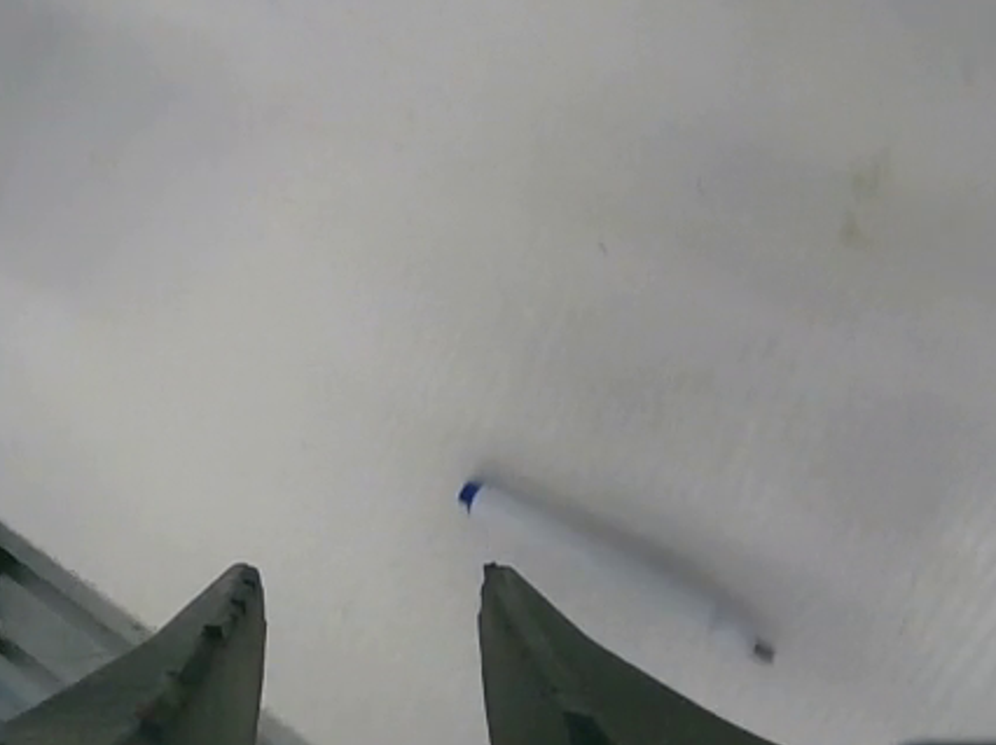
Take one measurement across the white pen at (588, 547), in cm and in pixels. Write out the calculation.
Actual size ~ 8.6 cm
Edges: (463, 486), (760, 632)
Size in pixels = sqrt((760 - 463)**2 + (632 - 486)**2) = 331 px
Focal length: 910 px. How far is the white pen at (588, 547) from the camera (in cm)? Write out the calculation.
Depth = focal length * actual size / size in pixels = 910 * 8.6 / 331 = 23.6 cm
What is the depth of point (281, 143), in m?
0.288
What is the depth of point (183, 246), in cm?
30.7
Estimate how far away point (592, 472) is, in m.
0.240
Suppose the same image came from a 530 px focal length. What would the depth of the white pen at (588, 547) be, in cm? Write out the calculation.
Depth = focal length * actual size / size in pixels = 530 * 8.6 / 331 = 13.8 cm
